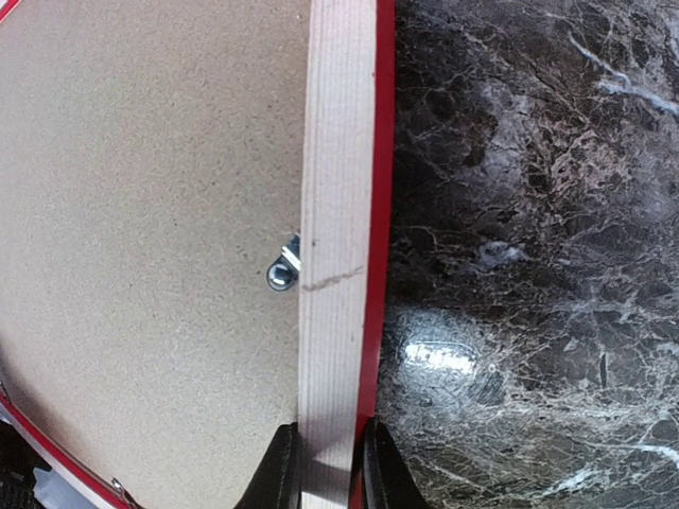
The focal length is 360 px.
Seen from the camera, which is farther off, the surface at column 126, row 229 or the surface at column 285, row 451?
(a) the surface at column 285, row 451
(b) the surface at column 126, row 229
(b) the surface at column 126, row 229
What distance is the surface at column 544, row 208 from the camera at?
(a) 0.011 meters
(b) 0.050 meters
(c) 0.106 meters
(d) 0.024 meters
(c) 0.106 meters
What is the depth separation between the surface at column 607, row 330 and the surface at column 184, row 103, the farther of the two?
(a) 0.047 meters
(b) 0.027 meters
(b) 0.027 meters
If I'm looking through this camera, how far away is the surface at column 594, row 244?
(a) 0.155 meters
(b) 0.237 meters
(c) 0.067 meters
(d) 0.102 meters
(d) 0.102 meters
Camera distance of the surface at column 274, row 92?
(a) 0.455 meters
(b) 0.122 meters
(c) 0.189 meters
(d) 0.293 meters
(b) 0.122 meters
